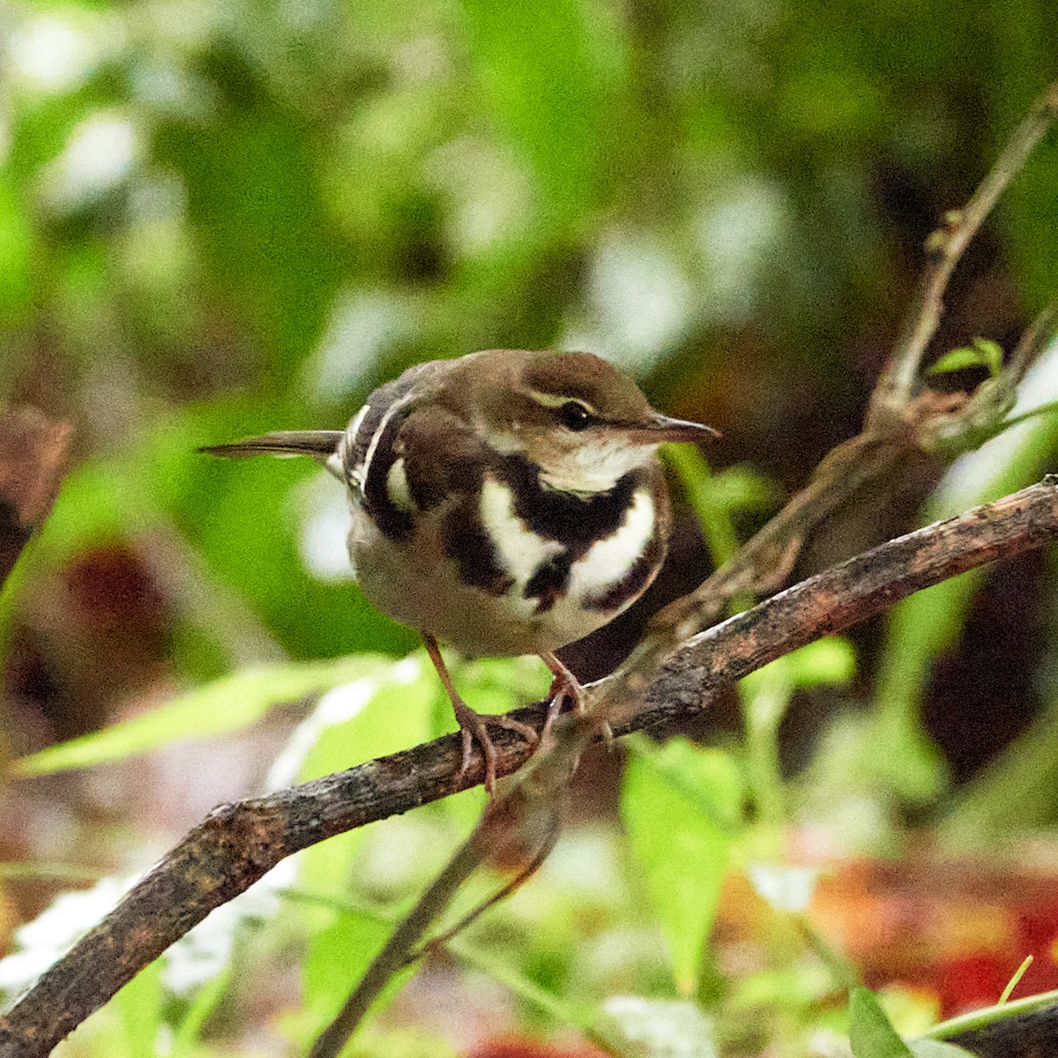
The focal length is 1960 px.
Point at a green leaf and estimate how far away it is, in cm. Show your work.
Pixel: (197, 713)
Edge pixels: (14, 773), (379, 659)
Apparent size = sqrt((379 - 14)**2 + (773 - 659)**2) = 382 px
Actual size ~ 7.9 cm
Distance = focal length * actual size / apparent size = 1960 * 7.9 / 382 = 40.5 cm
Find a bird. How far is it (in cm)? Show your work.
Pixel: (499, 506)
Edge pixels: (207, 446), (660, 565)
Apparent size = sqrt((660 - 207)**2 + (565 - 446)**2) = 468 px
Actual size ~ 8.9 cm
Distance = focal length * actual size / apparent size = 1960 * 8.9 / 468 = 37.3 cm
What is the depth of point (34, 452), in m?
0.385
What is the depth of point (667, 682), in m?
0.343
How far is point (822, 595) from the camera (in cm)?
34.1
